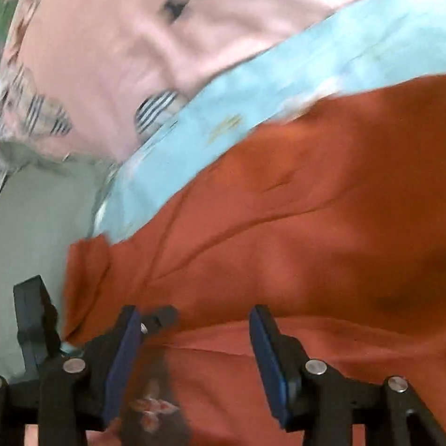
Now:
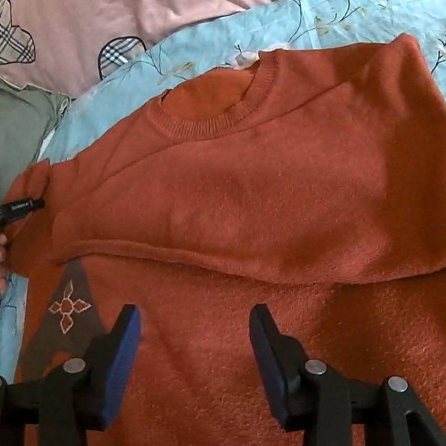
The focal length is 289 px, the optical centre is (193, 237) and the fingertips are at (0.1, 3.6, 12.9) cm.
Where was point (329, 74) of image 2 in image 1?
[396, 111]
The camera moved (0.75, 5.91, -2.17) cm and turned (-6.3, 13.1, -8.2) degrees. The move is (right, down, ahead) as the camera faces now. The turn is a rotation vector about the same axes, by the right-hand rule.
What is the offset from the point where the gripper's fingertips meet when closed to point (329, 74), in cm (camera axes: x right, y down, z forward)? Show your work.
Same point in image 1: (396, 111)
Lens distortion: too large to triangulate
Depth by eye ≈ 22.0 cm
Right of the camera ≈ 13.0 cm
Down from the camera ≈ -15.5 cm
Offset = (right, down, depth) - fingertips = (13.0, -15.5, 22.0) - (0.1, 3.6, 12.9) = (12.9, -19.1, 9.1) cm
If I closed now, would that point be between the fingertips? no
